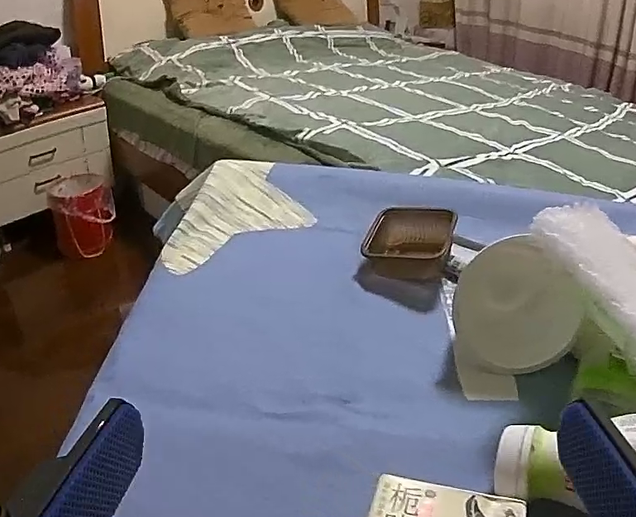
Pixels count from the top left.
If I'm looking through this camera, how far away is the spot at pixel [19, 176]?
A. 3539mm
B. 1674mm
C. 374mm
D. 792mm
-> B
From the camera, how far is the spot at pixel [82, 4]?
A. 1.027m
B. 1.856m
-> B
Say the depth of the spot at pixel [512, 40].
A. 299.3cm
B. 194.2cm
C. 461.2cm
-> A
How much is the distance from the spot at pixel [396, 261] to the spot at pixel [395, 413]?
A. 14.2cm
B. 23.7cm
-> A
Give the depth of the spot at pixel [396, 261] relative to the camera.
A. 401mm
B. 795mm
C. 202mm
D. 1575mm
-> A
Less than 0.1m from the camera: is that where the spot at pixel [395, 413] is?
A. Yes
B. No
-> B
